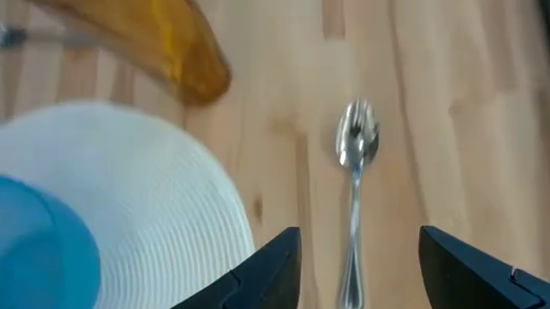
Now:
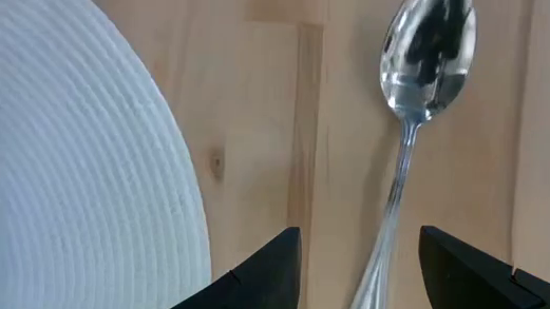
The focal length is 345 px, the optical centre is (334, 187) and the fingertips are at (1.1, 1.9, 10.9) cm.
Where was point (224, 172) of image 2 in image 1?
[262, 211]
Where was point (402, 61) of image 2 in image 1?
[345, 137]
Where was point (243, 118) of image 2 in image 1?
[270, 182]
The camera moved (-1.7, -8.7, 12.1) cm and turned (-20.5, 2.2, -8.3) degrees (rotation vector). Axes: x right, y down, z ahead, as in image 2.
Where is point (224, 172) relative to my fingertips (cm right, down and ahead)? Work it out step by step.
Same point in image 1: (262, 211)
Lens distortion: small
With the camera's turn undone = (262, 211) rotated by (20.5, -2.2, 8.3) degrees = (251, 72)
Shift in y = 72 − 172 = -100 px
Pixels from centre = 72 − 187 = -115 px
Depth = (focal length × move down − pixels from centre × move ahead) ÷ shift = (345 × (-8.7) − (-115) × 12.1) ÷ (-100) = (-3001.5 − (-1391.5)) ÷ (-100) = -1610 ÷ (-100) = 16.1 cm
Right of the camera = (x − centre x) × depth ÷ focal length = (224 − 334) × 16.1 ÷ 345 = -5.1 cm
Down from the camera = (y − centre y) × depth ÷ focal length = (172 − 187) × 16.1 ÷ 345 = -0.7 cm
From the fingertips = (right, down, depth) − fingertips = (-5.1, -0.7, 16.1) − (1.1, 1.9, 10.9) = (-6.2, -2.6, 5.2) cm
If I closed now, would that point be between the fingertips? no
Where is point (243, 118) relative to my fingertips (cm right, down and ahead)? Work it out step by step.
Same point in image 1: (270, 182)
Lens distortion: small
With the camera's turn undone = (270, 182) rotated by (20.5, -2.2, 8.3) degrees = (262, 41)
Shift in y = 41 − 118 = -77 px
Pixels from centre = 41 − 187 = -146 px
Depth = (focal length × move down − pixels from centre × move ahead) ÷ shift = (345 × (-8.7) − (-146) × 12.1) ÷ (-77) = (-3001.5 − (-1766.6)) ÷ (-77) = -1234.9 ÷ (-77) = 16.0 cm
Right of the camera = (x − centre x) × depth ÷ focal length = (243 − 334) × 16.0 ÷ 345 = -4.2 cm
Down from the camera = (y − centre y) × depth ÷ focal length = (118 − 187) × 16.0 ÷ 345 = -3.2 cm
From the fingertips = (right, down, depth) − fingertips = (-4.2, -3.2, 16.0) − (1.1, 1.9, 10.9) = (-5.3, -5.1, 5.1) cm
If I closed now, would that point be between the fingertips? no
